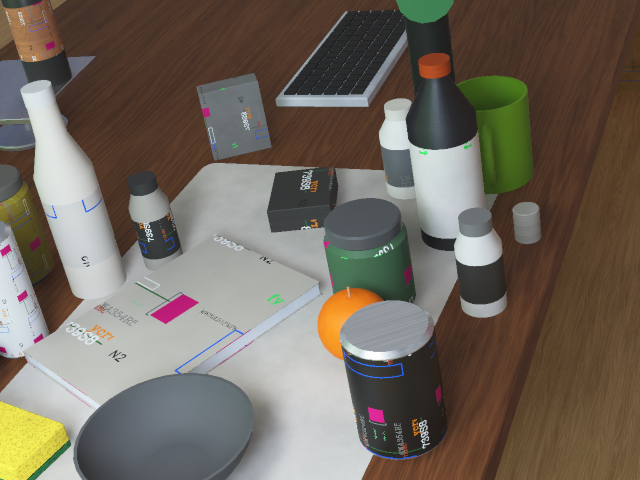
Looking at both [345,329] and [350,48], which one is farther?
[350,48]

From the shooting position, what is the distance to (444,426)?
2.969ft

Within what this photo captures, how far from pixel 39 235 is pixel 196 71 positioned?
529 millimetres

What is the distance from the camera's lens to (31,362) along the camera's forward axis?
3.600 ft

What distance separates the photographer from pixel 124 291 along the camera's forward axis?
1.153 metres

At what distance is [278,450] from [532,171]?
0.481m

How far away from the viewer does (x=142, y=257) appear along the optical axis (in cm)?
123.4

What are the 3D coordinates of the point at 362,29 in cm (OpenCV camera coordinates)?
(6.2, -30.9, 165.0)

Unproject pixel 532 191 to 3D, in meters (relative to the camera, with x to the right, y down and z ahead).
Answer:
(0.230, -0.053, 1.218)

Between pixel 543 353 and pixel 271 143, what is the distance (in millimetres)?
747

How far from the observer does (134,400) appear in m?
0.967

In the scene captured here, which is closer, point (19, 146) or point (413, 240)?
point (413, 240)

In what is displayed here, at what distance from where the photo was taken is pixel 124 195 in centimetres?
136.7

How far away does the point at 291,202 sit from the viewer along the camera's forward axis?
4.022ft

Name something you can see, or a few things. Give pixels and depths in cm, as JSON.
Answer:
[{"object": "box", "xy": [234, 116], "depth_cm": 137.9}, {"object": "can", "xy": [394, 379], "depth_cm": 85.1}]

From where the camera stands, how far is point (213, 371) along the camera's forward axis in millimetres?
1039

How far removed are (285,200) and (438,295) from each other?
0.768 feet

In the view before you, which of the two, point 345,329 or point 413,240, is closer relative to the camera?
point 345,329
